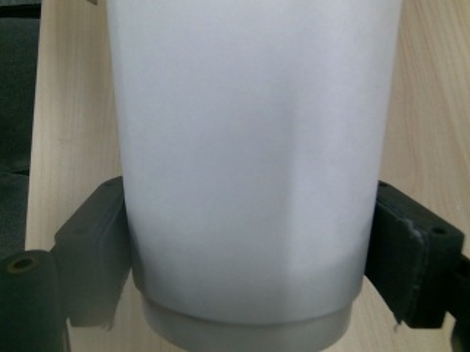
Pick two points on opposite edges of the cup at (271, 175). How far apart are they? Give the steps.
Real size: about 5.9 cm
Opposite edges: (122, 175), (378, 175)
Apparent size = 378 - 122 = 256 px
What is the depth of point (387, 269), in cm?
7.8
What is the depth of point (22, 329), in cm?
4.8
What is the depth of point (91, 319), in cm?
7.0
